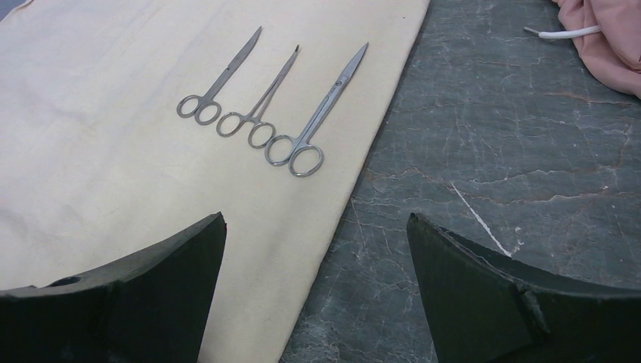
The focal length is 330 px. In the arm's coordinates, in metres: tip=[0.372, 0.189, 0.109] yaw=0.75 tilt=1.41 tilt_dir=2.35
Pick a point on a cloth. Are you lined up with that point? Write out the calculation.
Cloth: at (119, 172)
Where the gripper would land if it went straight down: (340, 273)
Gap right in the image ≈ -0.211 m
Gap up in the image ≈ 0.104 m
Image right, in the arm's axes = (cos(yaw), sin(yaw)) = (cos(0.75), sin(0.75)) = (0.732, 0.682)
Image up, in the arm's axes = (-sin(yaw), cos(yaw)) = (-0.682, 0.732)
Move = gap right × image right + gap up × image up = -0.211 × (0.732, 0.682) + 0.104 × (-0.682, 0.732) = (-0.225, -0.068) m
New position = tip + move = (0.372, 0.189) + (-0.225, -0.068) = (0.147, 0.121) m
Distance to move = √((-0.225)² + (-0.068)²) = 0.235 m
Lined up (within 0.02 m)? 0.235 ≥ 0.02, so no
